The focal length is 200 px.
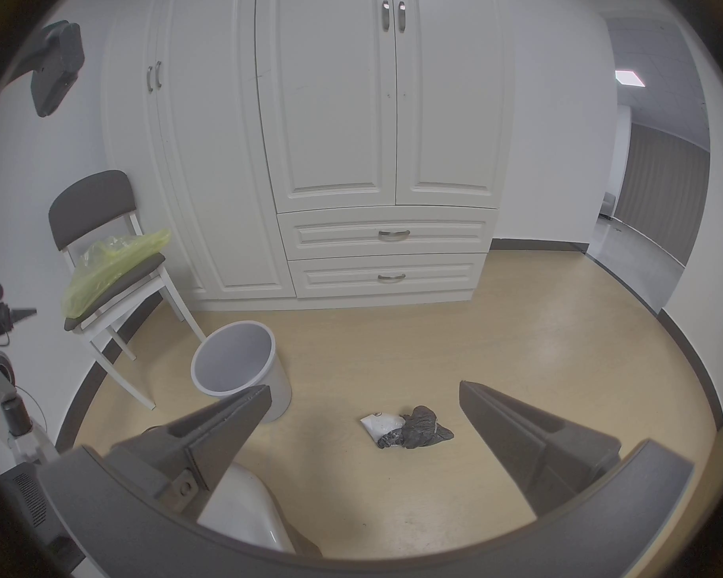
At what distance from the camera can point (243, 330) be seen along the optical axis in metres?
0.525

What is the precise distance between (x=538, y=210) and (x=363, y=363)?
1665mm

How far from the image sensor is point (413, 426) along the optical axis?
0.419m

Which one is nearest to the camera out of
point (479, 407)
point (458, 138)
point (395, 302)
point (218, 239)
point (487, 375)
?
point (479, 407)

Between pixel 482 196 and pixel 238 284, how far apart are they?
1019mm

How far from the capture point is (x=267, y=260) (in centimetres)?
74.0

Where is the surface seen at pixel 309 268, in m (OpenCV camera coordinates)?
(-0.200, -0.079, 0.770)

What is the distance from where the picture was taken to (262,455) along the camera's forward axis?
0.430 meters

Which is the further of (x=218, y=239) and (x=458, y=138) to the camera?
(x=218, y=239)

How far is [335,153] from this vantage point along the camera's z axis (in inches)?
21.01

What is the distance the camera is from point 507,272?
1.109 m

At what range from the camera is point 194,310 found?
0.898 metres

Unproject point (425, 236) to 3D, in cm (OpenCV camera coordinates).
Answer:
(23.0, -18.7, 70.7)

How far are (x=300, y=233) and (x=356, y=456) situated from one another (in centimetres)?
70.2

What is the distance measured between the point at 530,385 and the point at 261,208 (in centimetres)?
110.6

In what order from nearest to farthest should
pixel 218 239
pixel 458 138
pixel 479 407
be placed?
pixel 479 407 < pixel 458 138 < pixel 218 239

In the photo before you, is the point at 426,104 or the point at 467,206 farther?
the point at 467,206

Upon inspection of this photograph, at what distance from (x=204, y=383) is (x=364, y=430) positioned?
43.7cm

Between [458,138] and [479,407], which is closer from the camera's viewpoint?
[479,407]

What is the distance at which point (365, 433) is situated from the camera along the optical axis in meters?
0.493

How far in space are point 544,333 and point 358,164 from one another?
101.5 cm

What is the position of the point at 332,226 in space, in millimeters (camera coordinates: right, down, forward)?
(-99, -210, 672)

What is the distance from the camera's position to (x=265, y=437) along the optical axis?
0.474 meters
